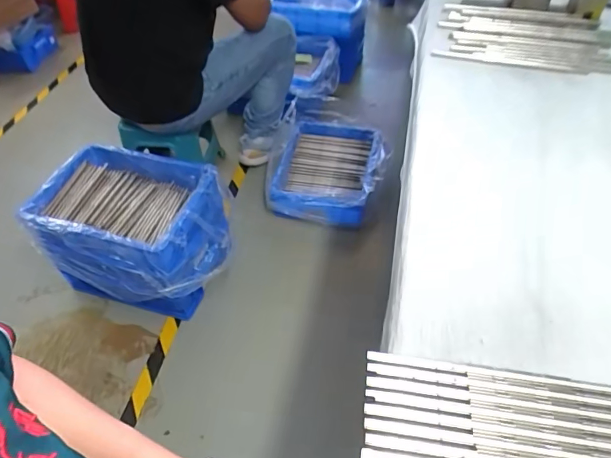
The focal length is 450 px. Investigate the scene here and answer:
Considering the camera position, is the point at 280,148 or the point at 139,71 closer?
the point at 139,71

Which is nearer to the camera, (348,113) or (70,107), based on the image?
(348,113)

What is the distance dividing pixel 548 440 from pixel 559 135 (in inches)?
14.24

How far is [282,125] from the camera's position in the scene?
4.963 ft

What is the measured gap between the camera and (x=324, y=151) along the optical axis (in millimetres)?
1512

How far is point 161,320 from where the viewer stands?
1.196m

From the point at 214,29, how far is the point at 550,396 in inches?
42.47

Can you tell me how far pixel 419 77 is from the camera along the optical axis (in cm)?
62.5

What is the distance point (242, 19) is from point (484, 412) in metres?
1.085

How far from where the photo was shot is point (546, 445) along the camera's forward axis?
0.293m

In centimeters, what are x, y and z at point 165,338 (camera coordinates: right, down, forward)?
(-37.0, 28.9, 117.8)

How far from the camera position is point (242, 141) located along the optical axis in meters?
1.505

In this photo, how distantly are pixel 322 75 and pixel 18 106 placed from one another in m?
1.162

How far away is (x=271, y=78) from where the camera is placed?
129.6 cm

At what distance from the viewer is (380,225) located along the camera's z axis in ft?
4.495

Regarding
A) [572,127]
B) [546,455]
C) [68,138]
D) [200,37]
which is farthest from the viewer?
[68,138]

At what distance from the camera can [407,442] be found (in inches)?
11.69

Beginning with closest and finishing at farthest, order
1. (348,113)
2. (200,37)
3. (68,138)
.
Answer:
(200,37) < (348,113) < (68,138)

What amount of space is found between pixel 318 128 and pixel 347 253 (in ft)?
1.513

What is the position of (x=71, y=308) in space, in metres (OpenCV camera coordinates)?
(-0.666, 0.227, 1.269)

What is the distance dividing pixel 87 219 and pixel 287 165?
0.626 metres

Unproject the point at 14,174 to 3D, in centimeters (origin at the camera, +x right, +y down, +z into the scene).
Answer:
(-103.7, -19.5, 159.1)

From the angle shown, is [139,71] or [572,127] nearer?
[572,127]
